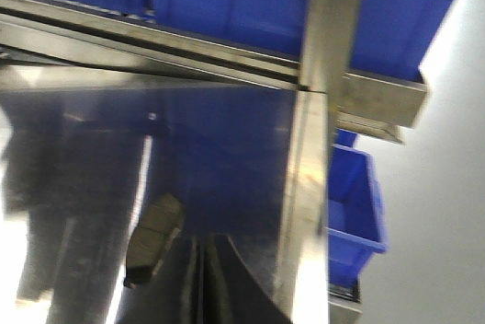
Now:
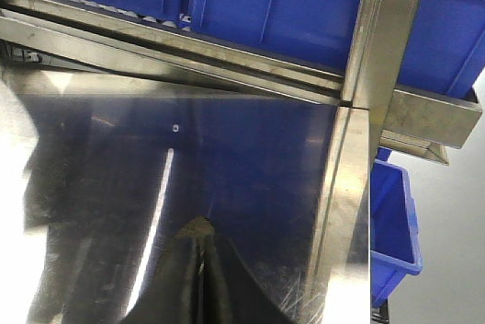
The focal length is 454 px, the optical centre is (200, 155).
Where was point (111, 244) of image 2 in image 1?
[91, 224]
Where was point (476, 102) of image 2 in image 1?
[422, 83]
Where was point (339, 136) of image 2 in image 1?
[299, 118]
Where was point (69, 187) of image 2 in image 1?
[46, 174]
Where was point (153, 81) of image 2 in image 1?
[122, 72]
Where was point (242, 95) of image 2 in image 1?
[207, 83]
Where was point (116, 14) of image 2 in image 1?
[80, 8]
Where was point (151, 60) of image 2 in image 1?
[117, 52]
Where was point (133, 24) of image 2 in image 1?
[98, 17]
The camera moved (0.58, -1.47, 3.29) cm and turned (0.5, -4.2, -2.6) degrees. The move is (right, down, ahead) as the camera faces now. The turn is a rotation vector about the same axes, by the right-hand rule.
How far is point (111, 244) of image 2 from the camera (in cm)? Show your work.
Same point in image 1: (91, 224)
Lens distortion: small
Corrected for the turn = (91, 224) rotated by (-0.5, 4.2, 2.6) degrees = (122, 223)
Disparity in y = 223 - 244 = -21 px
Pixels from centre = 223 - 155 = 68 px
Depth = (focal length * move down - pixels from centre * move ahead) / disparity = (454 * (-1.47) - 68 * 3.29) / (-21) = (-667.38 - 223.72) / (-21) = -891.1 / (-21) = 42.4 cm
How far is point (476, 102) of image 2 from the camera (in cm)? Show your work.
Same point in image 1: (422, 83)
Lens distortion: small
Corrected for the turn = (422, 83) rotated by (-0.5, 4.2, 2.6) degrees = (468, 96)
Disparity in x = 468 - 476 = -8 px, too small to triangulate
Estimated depth ~ 67.0 cm
